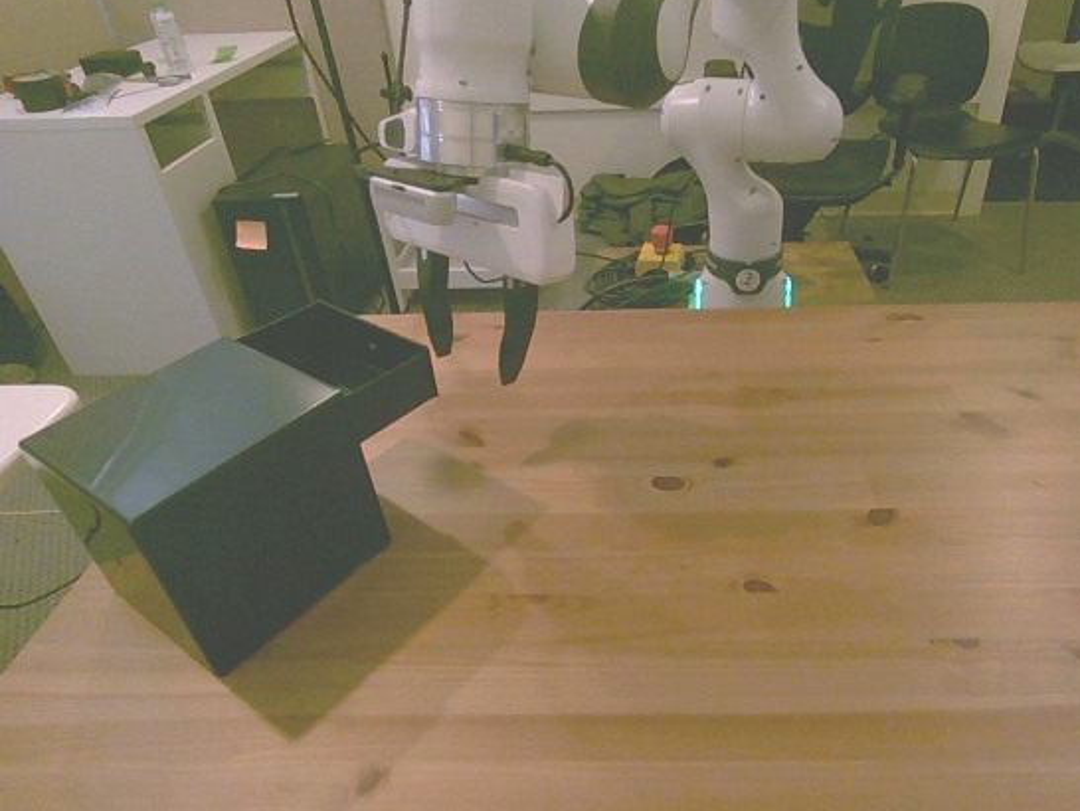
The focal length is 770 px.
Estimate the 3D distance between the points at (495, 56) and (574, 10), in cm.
7.5
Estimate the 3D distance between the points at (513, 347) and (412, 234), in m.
0.13
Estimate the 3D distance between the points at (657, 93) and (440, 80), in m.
0.17
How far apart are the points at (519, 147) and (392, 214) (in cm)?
15.5
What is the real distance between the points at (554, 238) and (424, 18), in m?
0.17
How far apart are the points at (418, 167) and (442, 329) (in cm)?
14.4
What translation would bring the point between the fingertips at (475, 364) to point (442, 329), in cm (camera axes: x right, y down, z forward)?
-3.2, -3.2, 1.2
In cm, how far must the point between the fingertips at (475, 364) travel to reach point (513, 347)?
6.2
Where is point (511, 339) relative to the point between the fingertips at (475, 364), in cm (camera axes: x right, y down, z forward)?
3.9, -2.0, -5.1
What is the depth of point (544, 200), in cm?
54.8
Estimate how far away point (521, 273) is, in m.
0.58
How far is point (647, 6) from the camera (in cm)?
55.6
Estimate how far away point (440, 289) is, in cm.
66.7
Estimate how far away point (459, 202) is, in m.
0.61
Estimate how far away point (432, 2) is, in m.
0.53
